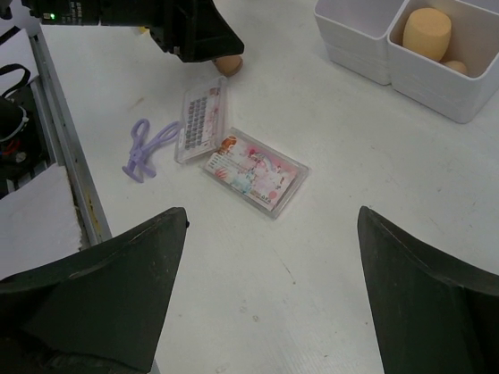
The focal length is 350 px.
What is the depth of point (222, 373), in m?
0.312
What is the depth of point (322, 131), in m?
0.388
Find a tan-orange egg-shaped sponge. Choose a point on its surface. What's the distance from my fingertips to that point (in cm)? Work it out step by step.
Where the fingertips would meet: at (271, 217), depth ≈ 14.9 cm
Tan-orange egg-shaped sponge: at (427, 26), depth ≈ 30.1 cm
Forward = object depth - fingertip depth = 30.1 - 14.9 = 15.2 cm
Right of the fingertips ≈ 12.9 cm
Down from the fingertips ≈ -14.9 cm
Straight-line distance = sqrt(forward^2 + right^2 + down^2) = sqrt(15.2^2 + 12.9^2 + (-14.9)^2) = 24.9 cm
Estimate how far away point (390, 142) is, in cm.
35.7
